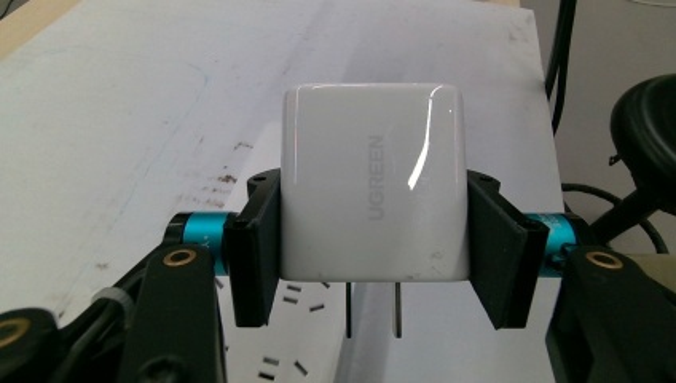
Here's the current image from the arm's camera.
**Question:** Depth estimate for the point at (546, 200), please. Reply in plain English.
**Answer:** The point at (546, 200) sits about 24.6 centimetres away.

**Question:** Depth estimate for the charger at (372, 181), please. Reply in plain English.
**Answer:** The charger at (372, 181) sits about 7.8 centimetres away.

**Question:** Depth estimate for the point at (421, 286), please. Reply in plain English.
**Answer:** The point at (421, 286) sits about 21.1 centimetres away.

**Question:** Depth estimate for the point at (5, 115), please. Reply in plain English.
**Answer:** The point at (5, 115) sits about 28.5 centimetres away.

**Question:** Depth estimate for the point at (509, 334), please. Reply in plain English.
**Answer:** The point at (509, 334) sits about 19.6 centimetres away.

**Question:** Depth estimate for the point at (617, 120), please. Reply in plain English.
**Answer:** The point at (617, 120) sits about 51.0 centimetres away.

